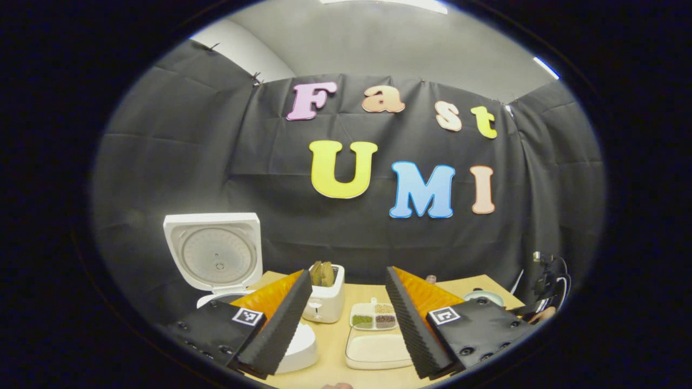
Estimate the camera's range to point (445, 275).
31 in
Which sits in front relative to the camera, point (300, 232) or point (349, 298)?
point (349, 298)
How far does point (200, 181) lie from the point of view of this shot?
26 in
Distance between point (200, 181) and point (416, 174) please
45 in
